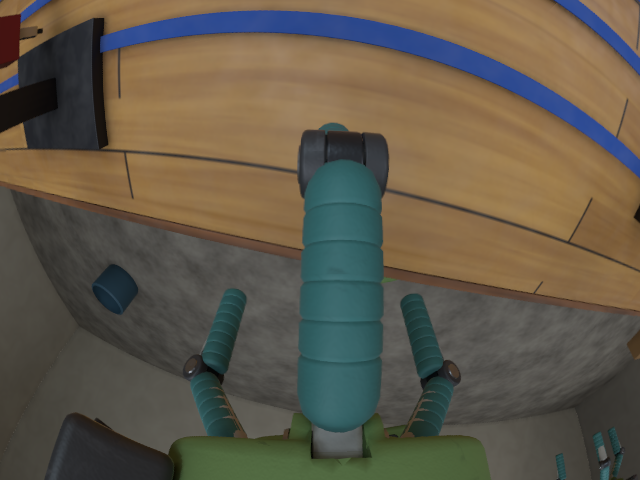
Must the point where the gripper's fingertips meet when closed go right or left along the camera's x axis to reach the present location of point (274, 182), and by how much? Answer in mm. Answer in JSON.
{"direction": "left", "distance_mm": 63}

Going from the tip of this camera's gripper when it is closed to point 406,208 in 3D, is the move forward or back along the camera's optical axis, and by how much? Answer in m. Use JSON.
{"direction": "forward", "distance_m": 0.212}

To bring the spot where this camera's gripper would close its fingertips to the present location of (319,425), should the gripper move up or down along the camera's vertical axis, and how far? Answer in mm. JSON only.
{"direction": "down", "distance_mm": 20}

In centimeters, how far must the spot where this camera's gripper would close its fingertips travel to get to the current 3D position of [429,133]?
23.8

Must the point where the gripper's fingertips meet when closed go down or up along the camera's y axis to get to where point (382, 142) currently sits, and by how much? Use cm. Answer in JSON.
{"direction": "up", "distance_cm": 2.7}

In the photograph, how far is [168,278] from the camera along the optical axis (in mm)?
1837

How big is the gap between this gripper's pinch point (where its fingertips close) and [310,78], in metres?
0.23

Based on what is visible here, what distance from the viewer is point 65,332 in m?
2.82

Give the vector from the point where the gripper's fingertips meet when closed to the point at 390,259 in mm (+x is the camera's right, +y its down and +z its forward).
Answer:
(102, 20, 262)

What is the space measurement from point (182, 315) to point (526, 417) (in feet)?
17.52

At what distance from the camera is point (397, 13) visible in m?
0.21

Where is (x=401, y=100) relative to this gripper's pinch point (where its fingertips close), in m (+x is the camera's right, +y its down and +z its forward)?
(0.088, -0.166, 0.136)

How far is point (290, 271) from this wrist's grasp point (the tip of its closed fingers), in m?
1.49

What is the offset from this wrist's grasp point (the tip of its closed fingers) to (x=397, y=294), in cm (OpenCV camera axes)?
(47.1, 32.5, 145.4)

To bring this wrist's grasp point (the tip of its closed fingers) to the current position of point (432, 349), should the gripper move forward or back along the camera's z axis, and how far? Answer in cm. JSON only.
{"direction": "back", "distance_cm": 1.8}

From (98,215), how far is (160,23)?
2.04 metres

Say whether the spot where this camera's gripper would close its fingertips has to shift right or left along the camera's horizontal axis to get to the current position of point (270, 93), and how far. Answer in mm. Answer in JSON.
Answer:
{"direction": "left", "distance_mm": 61}

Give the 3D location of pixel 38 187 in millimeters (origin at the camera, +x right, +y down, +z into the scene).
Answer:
(-740, -138, 421)

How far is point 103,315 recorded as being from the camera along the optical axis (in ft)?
8.43

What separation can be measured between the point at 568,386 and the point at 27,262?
772.7 centimetres
